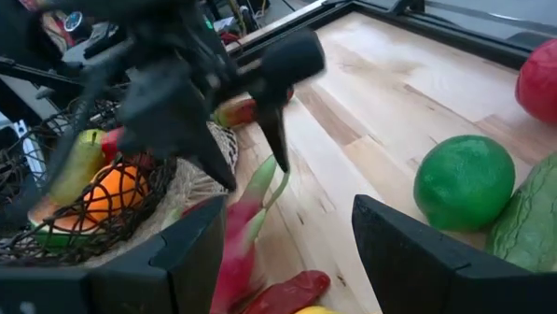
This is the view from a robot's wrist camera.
Input: Which is closer to the end-of-arm tool, the red fruit @ (536, 79) or the red pepper @ (290, 295)?
Output: The red pepper.
Input: Relative to the gripper, how far over to the left or right is the round green fruit @ (465, 181)? Roughly is fine.
Output: Right 136 mm.
Input: What distance separates the round green fruit @ (465, 181) from the camera? Roughly is fine.
Output: About 220 mm.
